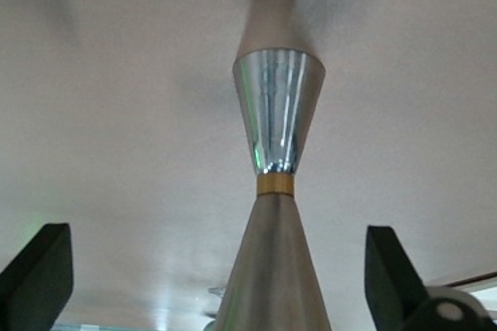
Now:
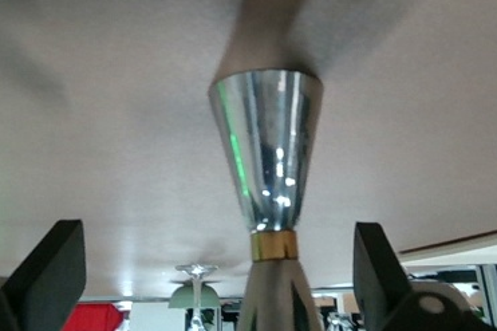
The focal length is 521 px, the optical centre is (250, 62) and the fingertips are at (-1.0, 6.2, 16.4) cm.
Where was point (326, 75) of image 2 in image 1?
[326, 58]
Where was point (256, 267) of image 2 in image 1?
[257, 203]
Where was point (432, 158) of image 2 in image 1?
[435, 160]
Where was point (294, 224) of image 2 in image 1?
[292, 170]
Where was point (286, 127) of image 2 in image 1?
[292, 92]
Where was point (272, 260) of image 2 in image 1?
[271, 194]
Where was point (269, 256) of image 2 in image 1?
[269, 190]
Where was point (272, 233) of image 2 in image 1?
[274, 174]
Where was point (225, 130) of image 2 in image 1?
[244, 95]
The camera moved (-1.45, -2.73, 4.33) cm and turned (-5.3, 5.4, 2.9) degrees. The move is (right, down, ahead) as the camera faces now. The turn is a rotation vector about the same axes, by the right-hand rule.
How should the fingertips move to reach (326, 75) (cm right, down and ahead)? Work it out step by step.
In image 1: (326, 58)
Lens distortion: small
Without the rotation = (326, 58) rotated by (5.3, -5.4, -2.9) degrees = (275, 7)
Disparity in y = 7 - 75 = -68 px
Pixels from centre = 7 - 62 = -55 px
Depth = (focal length · move down - pixels from centre · move ahead) / disparity = (521 · (-2.73) - (-55) · 4.33) / (-68) = (-1422.33 - (-238.15)) / (-68) = -1184.18 / (-68) = 17.4 cm
Right of the camera = (x - centre x) · depth / focal length = (326 - 250) · 17.4 / 521 = 2.5 cm
Down from the camera = (y - centre y) · depth / focal length = (75 - 62) · 17.4 / 521 = 0.4 cm
Offset = (right, down, depth) - fingertips = (2.5, 0.4, 17.4) - (-1.0, 6.2, 16.4) = (3.5, -5.8, 1.0) cm
Between the fingers? no
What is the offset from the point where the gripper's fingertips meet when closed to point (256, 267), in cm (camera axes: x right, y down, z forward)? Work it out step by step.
In image 1: (257, 203)
Lens distortion: small
Without the rotation = (257, 203) rotated by (5.3, -5.4, -2.9) degrees = (214, 153)
Disparity in y = 153 - 267 = -114 px
Pixels from centre = 153 - 62 = 91 px
Depth = (focal length · move down - pixels from centre · move ahead) / disparity = (521 · (-2.73) - 91 · 4.33) / (-114) = (-1422.33 - 394.03) / (-114) = -1816.36 / (-114) = 15.9 cm
Right of the camera = (x - centre x) · depth / focal length = (256 - 250) · 15.9 / 521 = 0.2 cm
Down from the camera = (y - centre y) · depth / focal length = (267 - 62) · 15.9 / 521 = 6.3 cm
Offset = (right, down, depth) - fingertips = (0.2, 6.3, 15.9) - (-1.0, 6.2, 16.4) = (1.2, 0.1, -0.5) cm
Between the fingers? yes
